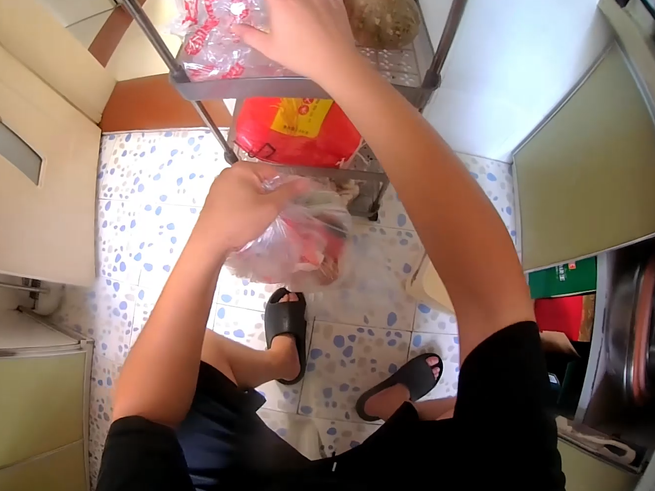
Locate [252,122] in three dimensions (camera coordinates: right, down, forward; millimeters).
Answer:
(-152, -263, 602)

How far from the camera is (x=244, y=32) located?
0.25m

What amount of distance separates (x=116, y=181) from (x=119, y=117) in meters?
0.32

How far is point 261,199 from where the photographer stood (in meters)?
0.30

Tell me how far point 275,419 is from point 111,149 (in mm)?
1188

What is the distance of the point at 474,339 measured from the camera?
9.28 inches

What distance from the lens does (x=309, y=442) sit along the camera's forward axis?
71.9 cm

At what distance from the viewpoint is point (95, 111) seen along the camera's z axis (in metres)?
0.94

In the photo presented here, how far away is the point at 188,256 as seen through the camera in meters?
0.28

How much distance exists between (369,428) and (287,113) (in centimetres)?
89.0

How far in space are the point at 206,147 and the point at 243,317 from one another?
0.61 m

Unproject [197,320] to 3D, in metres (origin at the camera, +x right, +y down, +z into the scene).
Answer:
(-0.131, 0.079, 0.288)

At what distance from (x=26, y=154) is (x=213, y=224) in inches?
35.02

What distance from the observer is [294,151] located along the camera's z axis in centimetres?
61.5

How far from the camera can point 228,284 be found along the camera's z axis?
2.900 ft

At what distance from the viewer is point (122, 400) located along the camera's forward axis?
25.0 centimetres

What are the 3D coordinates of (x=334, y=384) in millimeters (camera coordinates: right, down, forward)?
(34, 406, 836)
